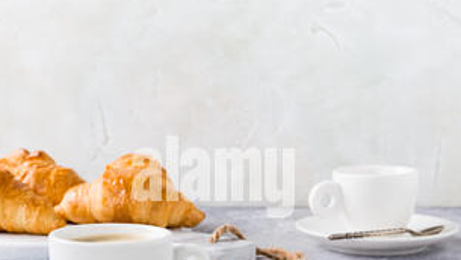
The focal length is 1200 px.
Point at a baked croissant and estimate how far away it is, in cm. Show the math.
Pixel: (130, 197)
Opposite edges: (65, 195), (204, 213)
Size in pixels = √((204 - 65)² + (213 - 195)²) = 140 px
Real size ≈ 12.2 cm
Distance = focal length × real size / size in pixels = 1200 × 12.2 / 140 = 104.6 cm
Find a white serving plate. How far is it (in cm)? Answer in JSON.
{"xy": [38, 248], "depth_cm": 97.3}
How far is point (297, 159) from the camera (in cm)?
132.3
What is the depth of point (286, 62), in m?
1.302
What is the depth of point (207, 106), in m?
1.313
